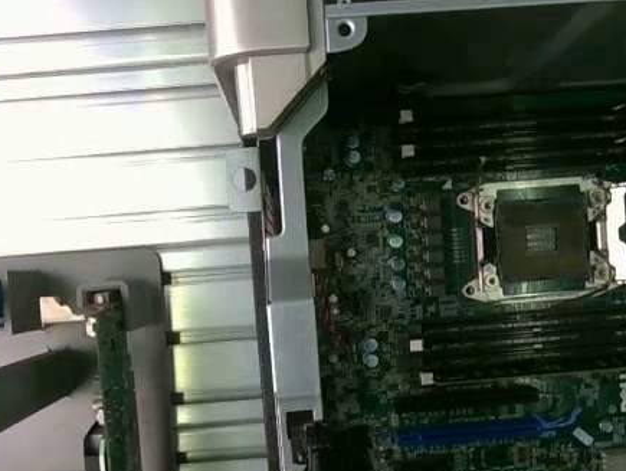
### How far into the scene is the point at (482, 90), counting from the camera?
About 13.8 in from the camera.

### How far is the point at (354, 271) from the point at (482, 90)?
approx 5.3 in

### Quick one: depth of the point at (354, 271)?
Somewhere near 13.8 in.

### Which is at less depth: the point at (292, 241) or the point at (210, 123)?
That's the point at (292, 241).

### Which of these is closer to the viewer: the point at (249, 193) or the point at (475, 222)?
The point at (249, 193) is nearer the lens.

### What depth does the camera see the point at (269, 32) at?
8.1 in.

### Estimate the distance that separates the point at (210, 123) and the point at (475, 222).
About 7.0 in, straight-line.

